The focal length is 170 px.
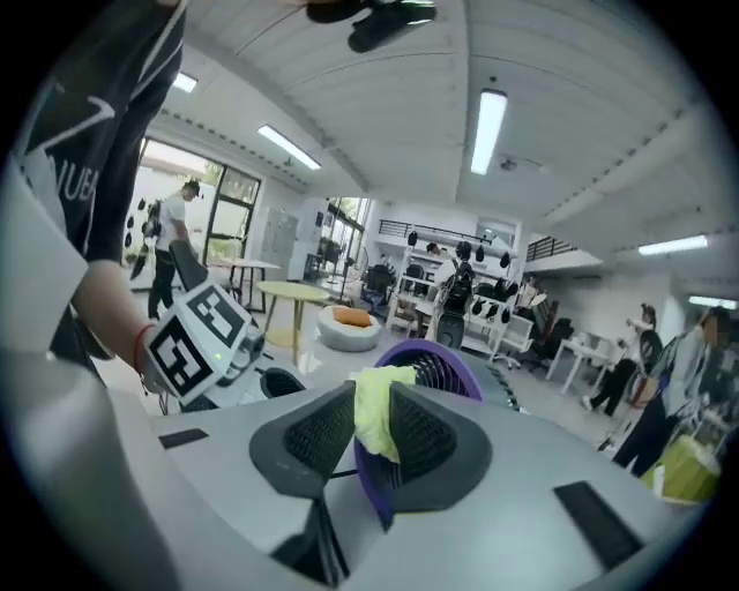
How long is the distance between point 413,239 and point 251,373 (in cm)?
304.6

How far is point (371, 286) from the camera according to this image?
11.853ft

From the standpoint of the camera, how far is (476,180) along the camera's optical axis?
2.355 meters

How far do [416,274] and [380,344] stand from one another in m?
1.415

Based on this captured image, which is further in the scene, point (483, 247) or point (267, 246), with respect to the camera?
point (267, 246)

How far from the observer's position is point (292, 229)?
155.82 inches

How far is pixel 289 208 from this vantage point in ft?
13.481

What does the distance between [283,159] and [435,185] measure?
3.201 m

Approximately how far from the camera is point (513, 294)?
237.7 cm

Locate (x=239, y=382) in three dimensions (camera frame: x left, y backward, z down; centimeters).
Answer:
(12.1, -12.6, 7.7)

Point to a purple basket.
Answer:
(445, 364)

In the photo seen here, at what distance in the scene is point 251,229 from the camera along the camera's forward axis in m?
3.473

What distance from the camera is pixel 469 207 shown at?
10.038 feet

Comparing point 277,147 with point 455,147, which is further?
point 277,147

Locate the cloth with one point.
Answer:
(380,405)

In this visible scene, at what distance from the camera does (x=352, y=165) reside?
2.890m

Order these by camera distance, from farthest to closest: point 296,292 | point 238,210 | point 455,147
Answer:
point 238,210
point 455,147
point 296,292

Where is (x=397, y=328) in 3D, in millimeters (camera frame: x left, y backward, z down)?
(-482, -3369, 606)

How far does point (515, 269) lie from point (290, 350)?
3723 mm
